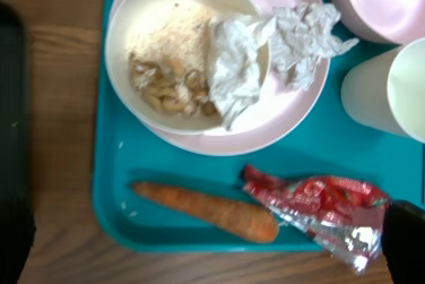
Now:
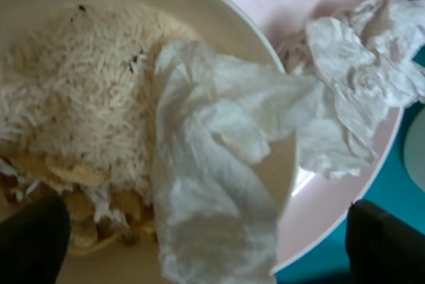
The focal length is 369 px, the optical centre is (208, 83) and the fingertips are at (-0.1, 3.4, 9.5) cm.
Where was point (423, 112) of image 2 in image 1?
[347, 74]
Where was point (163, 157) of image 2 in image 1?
[214, 45]
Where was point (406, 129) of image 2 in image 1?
[340, 84]
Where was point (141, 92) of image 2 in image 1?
[202, 37]
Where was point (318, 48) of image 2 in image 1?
[278, 17]
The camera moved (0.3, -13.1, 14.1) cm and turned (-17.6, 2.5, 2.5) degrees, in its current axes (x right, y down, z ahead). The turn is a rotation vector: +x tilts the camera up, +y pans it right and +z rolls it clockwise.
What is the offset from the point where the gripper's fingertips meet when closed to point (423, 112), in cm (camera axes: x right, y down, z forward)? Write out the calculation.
Match in image 1: (347, 74)
Lens distortion: small
With the camera's turn undone = (347, 74) rotated by (17.6, -2.5, -2.5) degrees = (333, -49)
Shift in y = -49 − 112 = -161 px
Pixels from centre = -49 − 83 = -132 px
Depth = (focal length × move down − pixels from centre × move ahead) ÷ shift = (369 × (-13.1) − (-132) × 14.1) ÷ (-161) = (-4833.9 − (-1861.2)) ÷ (-161) = -2972.7 ÷ (-161) = 18.5 cm
Right of the camera = (x − centre x) × depth ÷ focal length = (423 − 208) × 18.5 ÷ 369 = 10.8 cm
Down from the camera = (y − centre y) × depth ÷ focal length = (112 − 83) × 18.5 ÷ 369 = 1.5 cm
From the fingertips = (right, down, depth) − fingertips = (10.8, 1.5, 18.5) − (-0.1, 3.4, 9.5) = (10.9, -1.9, 9.0) cm
Between the fingers? no
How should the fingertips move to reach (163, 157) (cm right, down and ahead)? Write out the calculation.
Match in image 1: (214, 45)
Lens distortion: small
With the camera's turn undone = (214, 45) rotated by (17.6, -2.5, -2.5) degrees = (193, -77)
Shift in y = -77 − 157 = -234 px
Pixels from centre = -77 − 83 = -160 px
Depth = (focal length × move down − pixels from centre × move ahead) ÷ shift = (369 × (-13.1) − (-160) × 14.1) ÷ (-234) = (-4833.9 − (-2256)) ÷ (-234) = -2577.9 ÷ (-234) = 11.0 cm
Right of the camera = (x − centre x) × depth ÷ focal length = (163 − 208) × 11.0 ÷ 369 = -1.3 cm
Down from the camera = (y − centre y) × depth ÷ focal length = (157 − 83) × 11.0 ÷ 369 = 2.2 cm
From the fingertips = (right, down, depth) − fingertips = (-1.3, 2.2, 11.0) − (-0.1, 3.4, 9.5) = (-1.2, -1.2, 1.5) cm
Between the fingers? no
